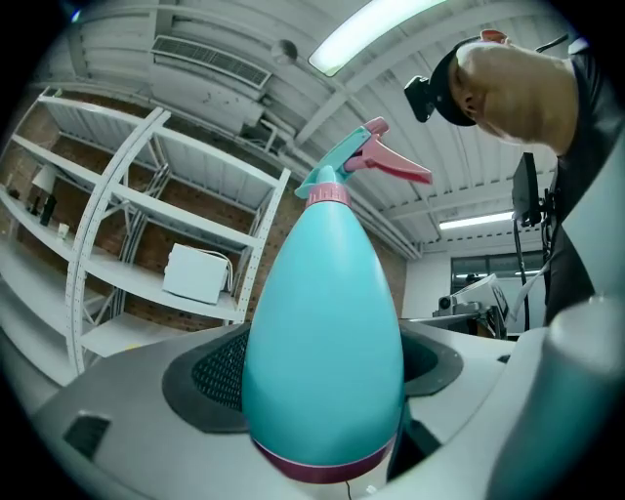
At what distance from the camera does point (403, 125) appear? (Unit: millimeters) Maybe 1100 mm.
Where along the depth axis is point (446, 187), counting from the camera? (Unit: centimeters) Roughly 159.9 cm.
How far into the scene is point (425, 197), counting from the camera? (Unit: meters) It's about 1.710 m away.
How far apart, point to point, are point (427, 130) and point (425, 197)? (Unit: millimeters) 911 mm or so.
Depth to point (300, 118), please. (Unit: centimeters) It's roughly 133.7 cm from the lens.
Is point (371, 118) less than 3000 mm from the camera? Yes
